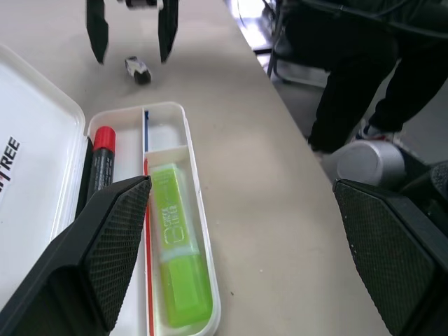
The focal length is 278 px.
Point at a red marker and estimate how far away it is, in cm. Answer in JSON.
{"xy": [101, 165], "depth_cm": 21.5}
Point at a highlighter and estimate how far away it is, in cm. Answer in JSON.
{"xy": [178, 259], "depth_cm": 16.5}
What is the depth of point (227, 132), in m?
0.255
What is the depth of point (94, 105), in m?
0.283
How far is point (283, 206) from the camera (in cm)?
20.4
